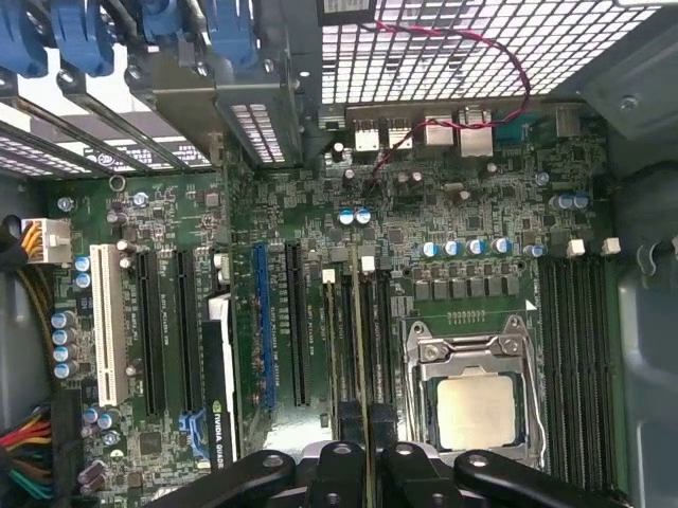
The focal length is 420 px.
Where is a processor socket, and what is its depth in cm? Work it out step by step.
Pixel: (479, 407)
Edge pixels: (405, 395), (536, 391)
Apparent size = √((536 − 405)² + (395 − 391)²) = 131 px
Physical size ≈ 7.5 cm
Distance = focal length × physical size ÷ apparent size = 420 × 7.5 ÷ 131 = 24.0 cm
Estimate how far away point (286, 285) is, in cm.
23.6
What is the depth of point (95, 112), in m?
0.142
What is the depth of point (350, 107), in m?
0.202
